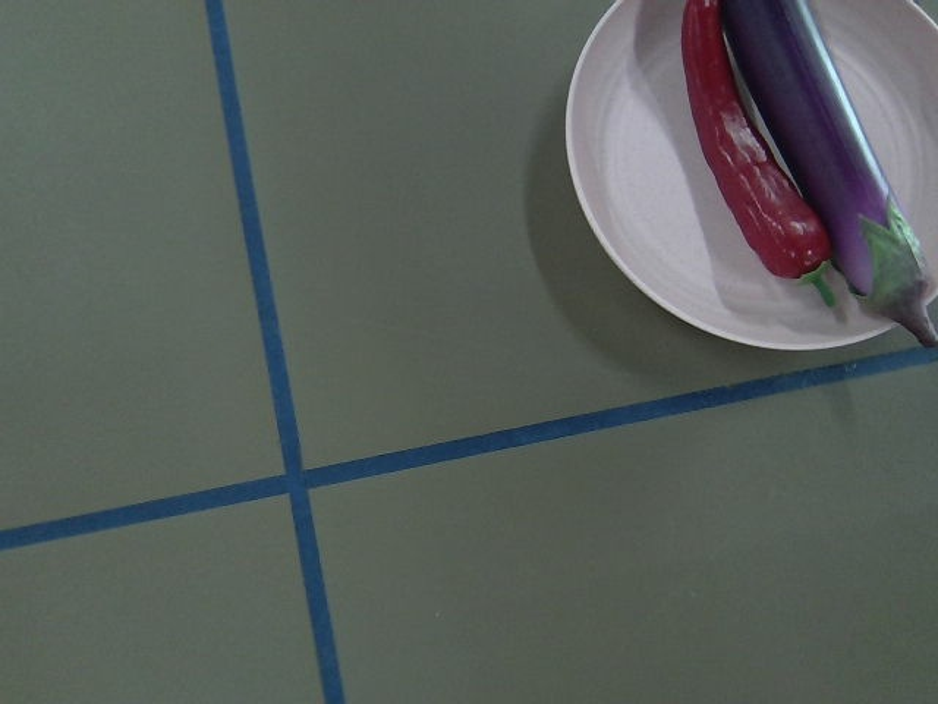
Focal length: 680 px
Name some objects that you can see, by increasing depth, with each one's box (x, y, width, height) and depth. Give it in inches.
1. purple eggplant: [721, 0, 217, 346]; 13.5 in
2. red chili pepper: [682, 0, 150, 305]; 13.7 in
3. pink plate: [566, 0, 372, 351]; 14.6 in

